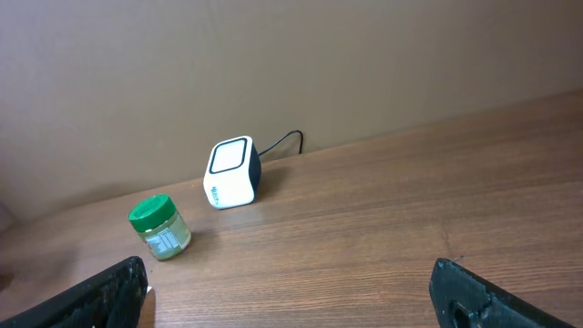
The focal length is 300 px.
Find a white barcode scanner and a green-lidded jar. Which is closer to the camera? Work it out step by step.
White barcode scanner: pixel (233, 168), depth ≈ 52.3 cm
Green-lidded jar: pixel (157, 221), depth ≈ 42.8 cm
Depths: 42.8 < 52.3
Closer: green-lidded jar
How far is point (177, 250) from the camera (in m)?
0.451
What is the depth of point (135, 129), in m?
0.691
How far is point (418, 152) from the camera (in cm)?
49.7
